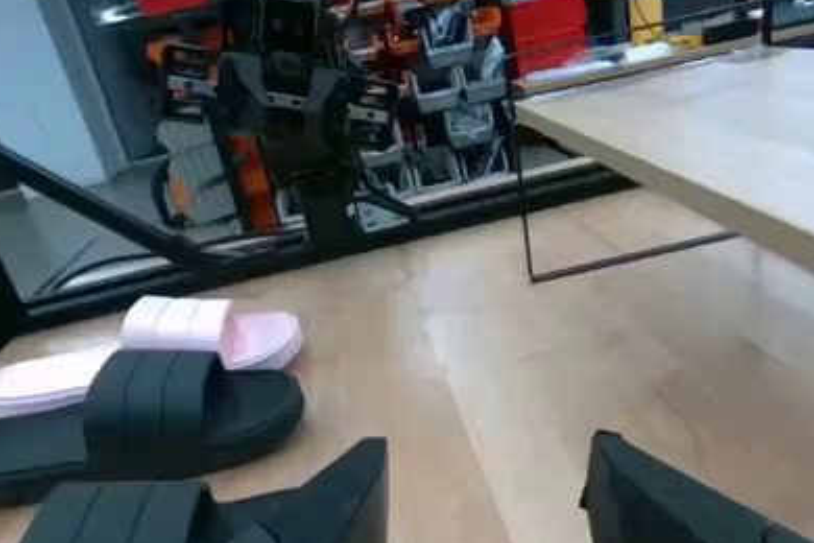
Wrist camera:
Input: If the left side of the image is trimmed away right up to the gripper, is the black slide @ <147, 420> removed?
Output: Yes
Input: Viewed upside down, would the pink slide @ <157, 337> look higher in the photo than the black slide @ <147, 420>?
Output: No
